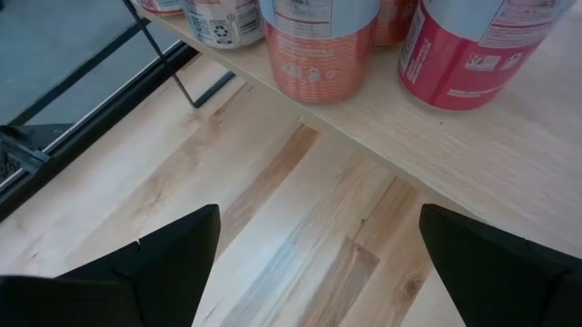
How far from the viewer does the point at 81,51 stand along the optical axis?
4.839 feet

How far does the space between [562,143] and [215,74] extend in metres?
0.360

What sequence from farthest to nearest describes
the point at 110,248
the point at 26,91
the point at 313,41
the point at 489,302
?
the point at 26,91 > the point at 110,248 > the point at 313,41 > the point at 489,302

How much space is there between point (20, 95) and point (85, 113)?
4.800ft

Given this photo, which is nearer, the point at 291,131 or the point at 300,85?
the point at 300,85

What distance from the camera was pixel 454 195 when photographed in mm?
163

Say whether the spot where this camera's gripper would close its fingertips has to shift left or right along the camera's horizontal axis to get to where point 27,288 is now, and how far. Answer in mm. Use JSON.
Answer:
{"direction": "left", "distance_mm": 45}

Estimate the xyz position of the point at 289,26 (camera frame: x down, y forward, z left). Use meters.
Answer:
(-0.069, 0.143, 0.002)

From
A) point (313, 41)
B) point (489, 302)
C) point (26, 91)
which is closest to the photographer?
point (489, 302)

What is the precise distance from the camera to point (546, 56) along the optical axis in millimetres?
201

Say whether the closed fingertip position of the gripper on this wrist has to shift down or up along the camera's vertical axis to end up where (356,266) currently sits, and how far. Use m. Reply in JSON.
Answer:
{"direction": "down", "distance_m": 0.077}

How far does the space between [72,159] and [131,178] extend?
7.7cm

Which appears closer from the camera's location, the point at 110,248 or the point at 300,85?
the point at 300,85

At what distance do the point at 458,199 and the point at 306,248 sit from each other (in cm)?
16.6

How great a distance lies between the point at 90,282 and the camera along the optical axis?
0.048 m

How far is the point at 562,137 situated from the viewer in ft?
0.571

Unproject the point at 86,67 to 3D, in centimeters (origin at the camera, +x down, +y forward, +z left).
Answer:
(-48.8, 143.0, 101.4)

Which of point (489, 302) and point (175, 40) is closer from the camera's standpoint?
point (489, 302)

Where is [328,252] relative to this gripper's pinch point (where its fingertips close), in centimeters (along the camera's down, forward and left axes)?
(6.5, 18.2, -2.5)

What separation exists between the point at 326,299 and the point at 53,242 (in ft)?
0.955

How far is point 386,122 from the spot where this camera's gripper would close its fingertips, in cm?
10.2

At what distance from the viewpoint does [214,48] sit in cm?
21.8

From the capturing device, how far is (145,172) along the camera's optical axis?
1.105 feet

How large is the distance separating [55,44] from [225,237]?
180.9 centimetres

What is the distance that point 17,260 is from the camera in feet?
0.994

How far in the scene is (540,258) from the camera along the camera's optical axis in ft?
0.212

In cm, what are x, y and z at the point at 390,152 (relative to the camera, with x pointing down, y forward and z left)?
(-0.9, 17.7, -5.8)
